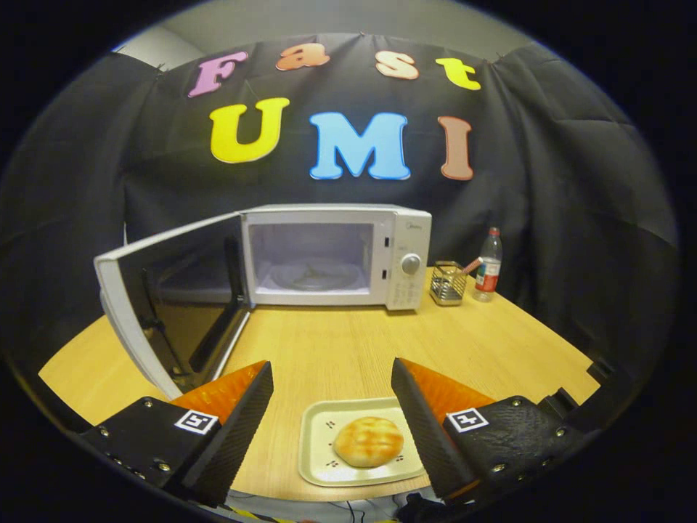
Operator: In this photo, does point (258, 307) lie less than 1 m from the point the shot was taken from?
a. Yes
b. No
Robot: a
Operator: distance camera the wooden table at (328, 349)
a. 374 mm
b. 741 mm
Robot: a
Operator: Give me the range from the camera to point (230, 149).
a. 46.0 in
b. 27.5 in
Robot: b
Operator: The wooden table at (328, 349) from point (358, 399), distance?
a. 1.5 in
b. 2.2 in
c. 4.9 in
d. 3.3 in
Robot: c
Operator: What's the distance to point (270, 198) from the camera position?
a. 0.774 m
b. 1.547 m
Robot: a
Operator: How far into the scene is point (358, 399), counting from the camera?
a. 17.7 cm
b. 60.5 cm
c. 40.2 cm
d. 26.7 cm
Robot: d
